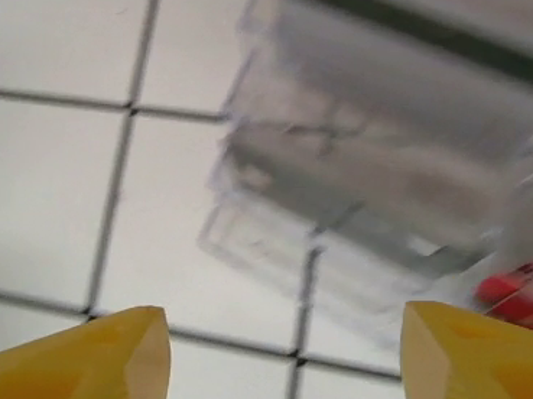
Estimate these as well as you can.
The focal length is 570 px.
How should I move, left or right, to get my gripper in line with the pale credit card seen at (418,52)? right
